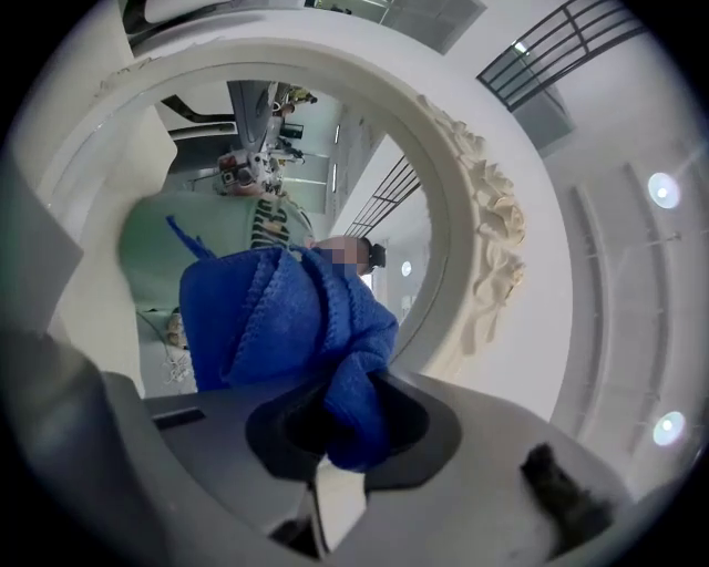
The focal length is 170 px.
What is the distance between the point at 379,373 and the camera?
0.085 metres

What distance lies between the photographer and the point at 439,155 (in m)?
0.155

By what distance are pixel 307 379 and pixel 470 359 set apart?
115mm

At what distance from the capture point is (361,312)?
105 mm

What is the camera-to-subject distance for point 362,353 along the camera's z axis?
9.4 centimetres

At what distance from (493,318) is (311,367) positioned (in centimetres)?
14.3

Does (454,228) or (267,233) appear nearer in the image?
(454,228)

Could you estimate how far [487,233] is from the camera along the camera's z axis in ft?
0.420

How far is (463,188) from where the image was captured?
142 mm

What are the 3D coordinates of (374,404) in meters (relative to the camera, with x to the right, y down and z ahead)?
(0.009, 0.063, 0.075)

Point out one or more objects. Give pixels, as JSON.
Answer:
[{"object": "blue cloth", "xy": [277, 315]}]

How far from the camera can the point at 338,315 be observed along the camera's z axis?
0.332ft

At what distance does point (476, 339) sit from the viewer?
0.108m

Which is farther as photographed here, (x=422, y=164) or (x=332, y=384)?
(x=422, y=164)

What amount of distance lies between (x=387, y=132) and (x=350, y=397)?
299 millimetres

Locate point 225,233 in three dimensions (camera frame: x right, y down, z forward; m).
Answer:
(-0.415, -0.157, 0.441)

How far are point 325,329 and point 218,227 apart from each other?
579 mm

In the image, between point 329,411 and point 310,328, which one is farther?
point 310,328
